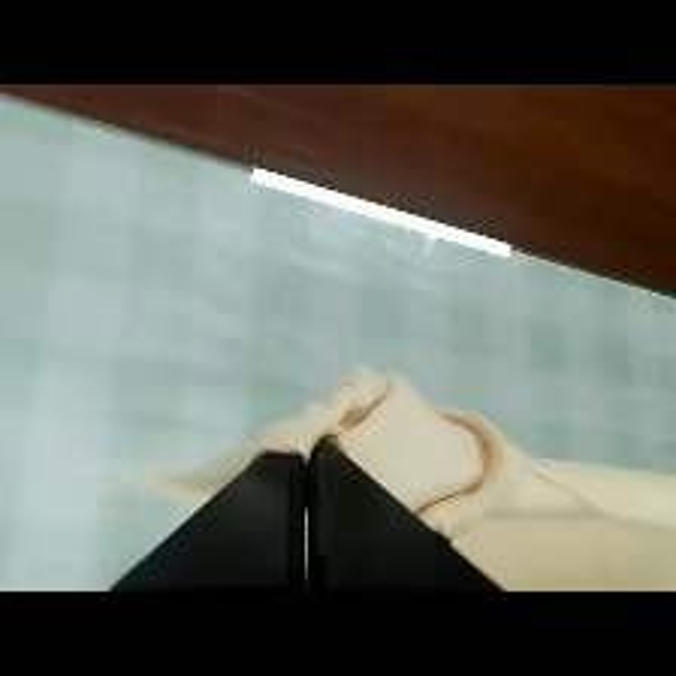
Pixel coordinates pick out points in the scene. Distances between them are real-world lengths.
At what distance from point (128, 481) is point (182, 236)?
145mm

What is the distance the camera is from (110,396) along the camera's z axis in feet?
1.257

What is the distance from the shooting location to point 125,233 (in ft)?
1.345

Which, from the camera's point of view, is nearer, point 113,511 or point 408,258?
point 113,511

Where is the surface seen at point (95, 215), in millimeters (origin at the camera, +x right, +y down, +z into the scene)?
(-122, -75, 404)

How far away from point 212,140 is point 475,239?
8.29 inches

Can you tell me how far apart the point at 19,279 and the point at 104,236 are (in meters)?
0.052

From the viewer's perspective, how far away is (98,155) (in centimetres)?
41.4

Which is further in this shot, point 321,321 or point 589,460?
point 589,460

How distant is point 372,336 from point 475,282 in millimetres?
106

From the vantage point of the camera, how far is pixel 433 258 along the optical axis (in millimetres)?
518

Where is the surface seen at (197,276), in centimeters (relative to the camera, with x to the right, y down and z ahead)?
(-6.9, -4.3, 42.5)

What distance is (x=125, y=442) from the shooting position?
381 millimetres

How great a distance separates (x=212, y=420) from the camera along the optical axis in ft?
1.338

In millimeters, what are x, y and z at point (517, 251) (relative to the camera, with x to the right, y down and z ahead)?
(158, -76, 565)

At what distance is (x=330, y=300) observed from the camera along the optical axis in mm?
467

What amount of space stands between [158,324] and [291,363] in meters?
0.084

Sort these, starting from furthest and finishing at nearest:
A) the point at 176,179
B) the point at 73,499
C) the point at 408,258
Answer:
the point at 408,258 > the point at 176,179 > the point at 73,499

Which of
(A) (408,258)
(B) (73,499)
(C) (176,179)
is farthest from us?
(A) (408,258)

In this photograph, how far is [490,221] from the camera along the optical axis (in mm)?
561

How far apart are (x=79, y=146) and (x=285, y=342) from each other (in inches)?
6.41

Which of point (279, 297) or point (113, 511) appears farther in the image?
point (279, 297)

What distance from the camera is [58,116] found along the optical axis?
0.408m
